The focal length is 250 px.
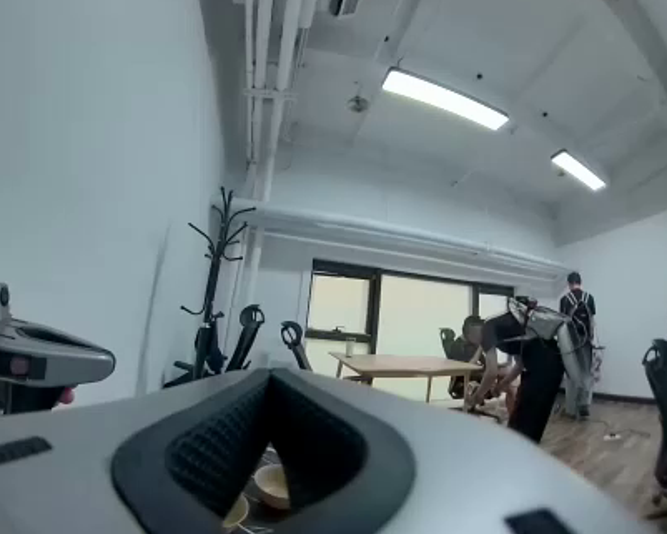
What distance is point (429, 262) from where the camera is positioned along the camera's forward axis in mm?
3472

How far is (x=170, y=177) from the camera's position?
1.140m

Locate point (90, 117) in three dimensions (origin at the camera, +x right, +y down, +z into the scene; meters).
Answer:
(-0.704, -0.452, 0.442)

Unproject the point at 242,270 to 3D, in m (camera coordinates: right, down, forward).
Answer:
(-0.920, 0.042, 2.412)

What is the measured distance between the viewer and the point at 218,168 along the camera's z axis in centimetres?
223.6

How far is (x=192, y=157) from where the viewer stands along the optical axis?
1420 mm

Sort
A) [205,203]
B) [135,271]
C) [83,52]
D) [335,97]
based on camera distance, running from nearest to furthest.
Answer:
[83,52], [135,271], [205,203], [335,97]

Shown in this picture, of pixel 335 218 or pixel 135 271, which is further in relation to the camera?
pixel 335 218

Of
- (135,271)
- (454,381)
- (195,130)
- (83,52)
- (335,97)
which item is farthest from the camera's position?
(454,381)

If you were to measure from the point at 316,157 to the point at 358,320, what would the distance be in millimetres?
2107

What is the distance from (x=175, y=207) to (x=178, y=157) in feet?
1.028

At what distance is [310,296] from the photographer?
2.948 m

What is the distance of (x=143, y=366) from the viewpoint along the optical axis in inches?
43.47

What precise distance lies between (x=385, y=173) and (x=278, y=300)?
2.091 meters

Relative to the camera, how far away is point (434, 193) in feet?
11.044

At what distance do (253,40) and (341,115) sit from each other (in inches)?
60.31

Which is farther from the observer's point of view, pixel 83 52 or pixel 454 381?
pixel 454 381

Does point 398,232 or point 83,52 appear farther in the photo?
point 398,232

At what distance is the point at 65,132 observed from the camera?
1.193 ft

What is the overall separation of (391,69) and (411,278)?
2553 mm

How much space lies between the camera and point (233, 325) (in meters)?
2.312

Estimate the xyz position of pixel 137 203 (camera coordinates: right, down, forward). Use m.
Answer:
(-0.840, -0.271, 0.842)

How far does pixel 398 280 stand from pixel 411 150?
5.676 feet
